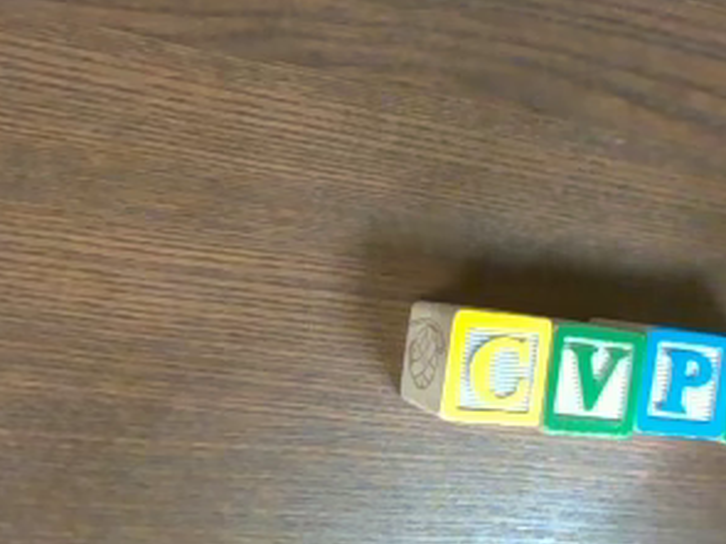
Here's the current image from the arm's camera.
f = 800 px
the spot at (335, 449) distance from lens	0.234 m
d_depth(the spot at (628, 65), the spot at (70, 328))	0.053 m
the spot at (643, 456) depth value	0.268 m
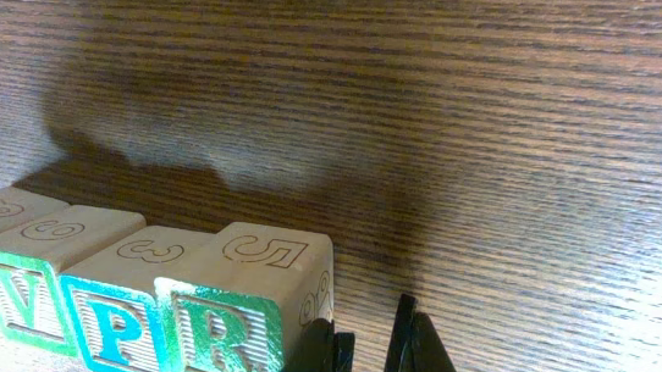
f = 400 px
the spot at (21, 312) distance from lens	0.105 m
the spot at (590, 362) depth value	0.089 m
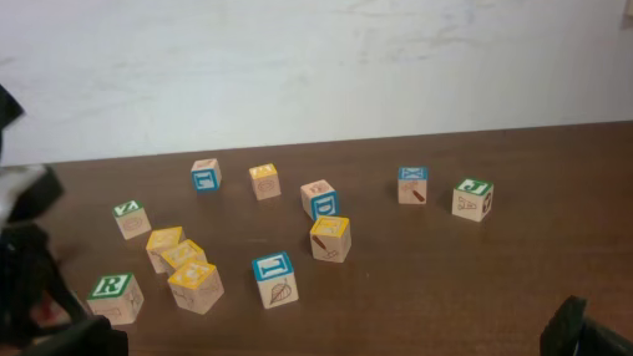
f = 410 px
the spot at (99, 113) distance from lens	0.652 m
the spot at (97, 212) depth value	0.521 m
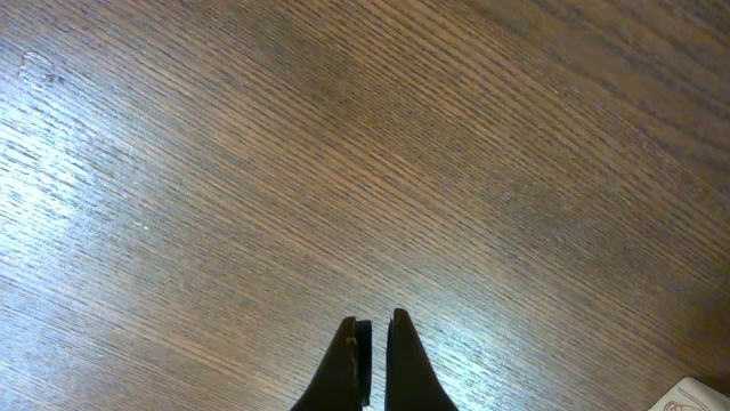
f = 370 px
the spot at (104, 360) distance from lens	0.160 m
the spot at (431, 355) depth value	0.156 m
